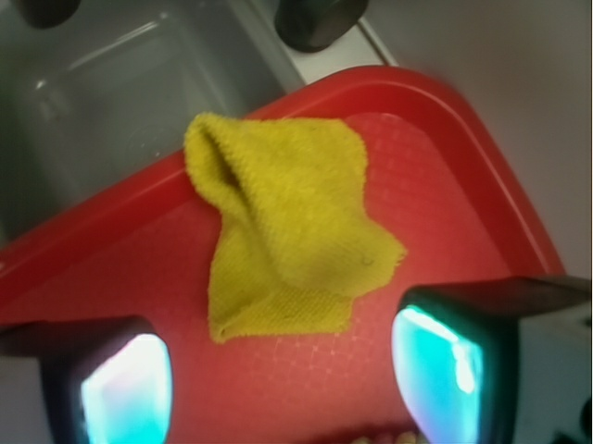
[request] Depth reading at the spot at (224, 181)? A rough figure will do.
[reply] I'd say 13 centimeters.
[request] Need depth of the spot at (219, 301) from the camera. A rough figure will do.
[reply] That's 13 centimeters.
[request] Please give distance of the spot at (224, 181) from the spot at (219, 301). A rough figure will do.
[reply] Straight line: 5 centimeters.
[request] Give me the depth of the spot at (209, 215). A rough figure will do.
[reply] Close to 14 centimeters.
